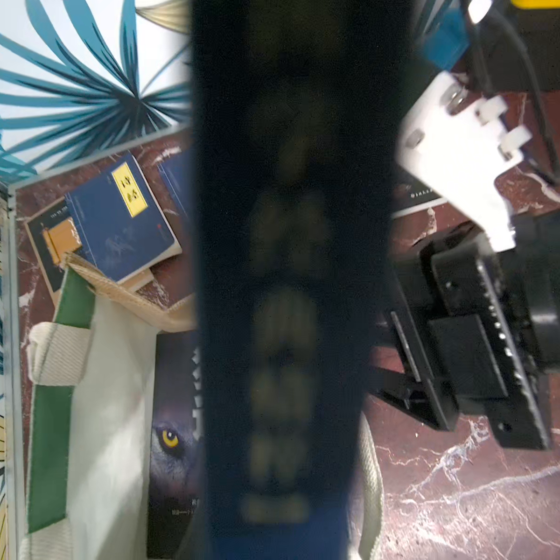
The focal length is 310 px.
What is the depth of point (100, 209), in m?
0.497
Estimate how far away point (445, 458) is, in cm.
36.4
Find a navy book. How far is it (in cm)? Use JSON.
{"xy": [126, 236], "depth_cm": 47.6}
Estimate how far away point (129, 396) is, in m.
0.283
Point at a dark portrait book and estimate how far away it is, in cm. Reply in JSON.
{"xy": [176, 438], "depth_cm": 34.8}
